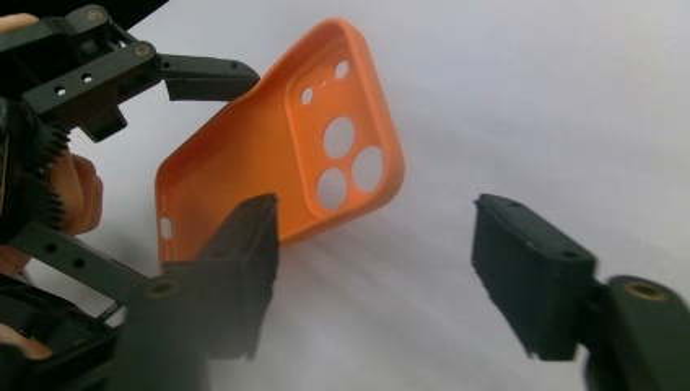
1. Depth reading at the surface at (433, 72)? Answer in metres. Tell me briefly.
It's 0.256 m away.
2. Distance of the surface at (370, 83) from the lens? Answer in metres. Tell me briefly.
0.117 m, roughly.
3. I need to know if the surface at (295, 342) is closer than 0.3 m to the camera.
Yes
4. please estimate depth for the surface at (643, 245)
Answer in metres. Tell me briefly.
0.168 m from the camera.
5. Pick the farther one: the surface at (479, 62) or the surface at (23, 145). Tell me briefly.
Probably the surface at (479, 62).
6. What's the range from the camera to the surface at (295, 85)? Answer in metres. Tell me briefly.
Roughly 0.155 m from the viewpoint.
